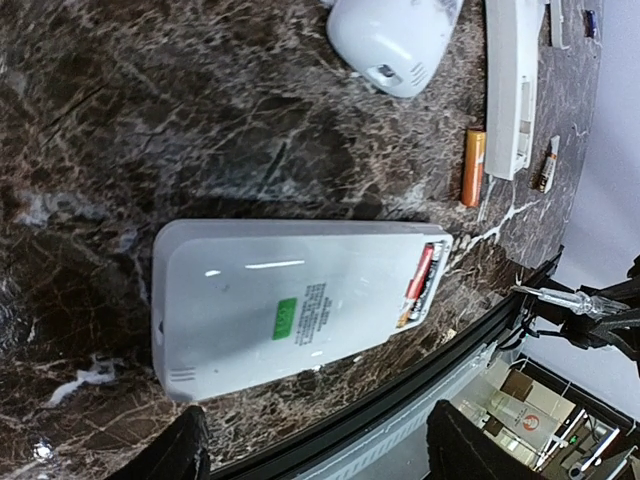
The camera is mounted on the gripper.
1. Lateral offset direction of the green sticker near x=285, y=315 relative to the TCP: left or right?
left
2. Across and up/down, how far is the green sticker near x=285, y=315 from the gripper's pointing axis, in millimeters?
left: 10 mm / up: 25 mm
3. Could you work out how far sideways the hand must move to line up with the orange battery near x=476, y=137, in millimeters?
right: 82 mm
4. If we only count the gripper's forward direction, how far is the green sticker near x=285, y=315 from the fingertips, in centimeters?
approx. 2.2 cm
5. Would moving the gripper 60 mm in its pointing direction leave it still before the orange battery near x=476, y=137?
yes
